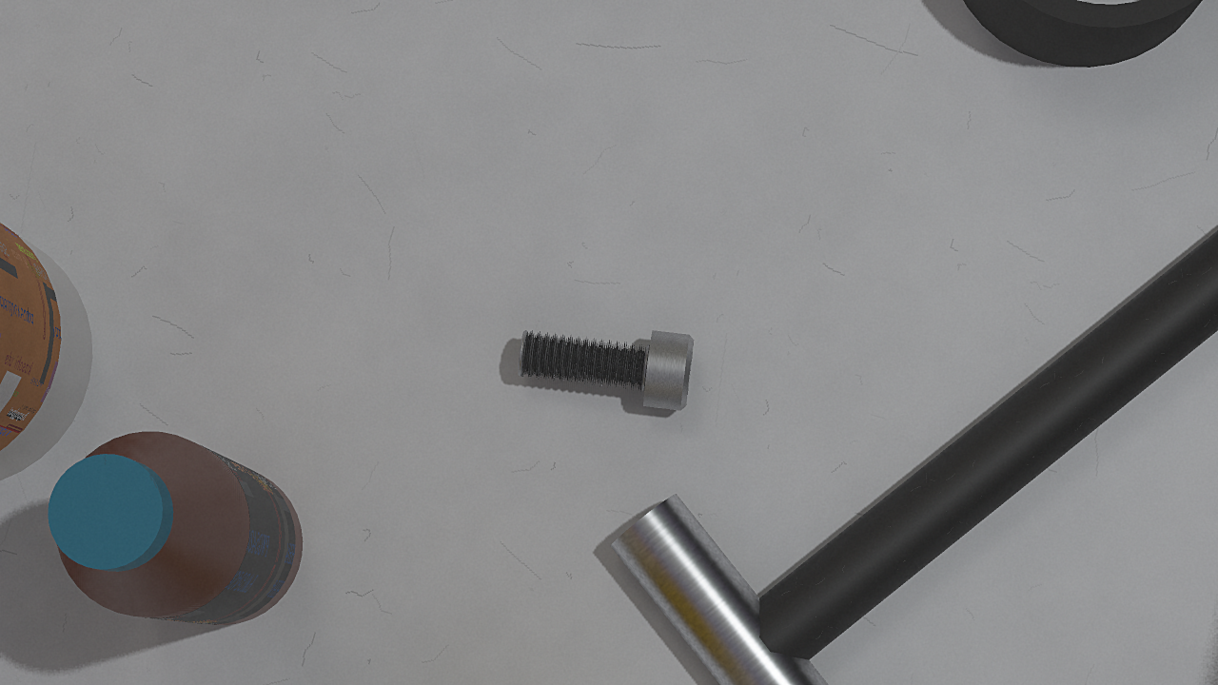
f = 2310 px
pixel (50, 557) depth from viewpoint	758 millimeters
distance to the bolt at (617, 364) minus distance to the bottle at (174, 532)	124 millimeters
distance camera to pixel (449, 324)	765 millimeters
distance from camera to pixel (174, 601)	639 millimeters
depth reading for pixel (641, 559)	729 millimeters
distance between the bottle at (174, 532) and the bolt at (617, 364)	178 millimeters
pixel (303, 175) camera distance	774 millimeters
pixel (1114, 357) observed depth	732 millimeters
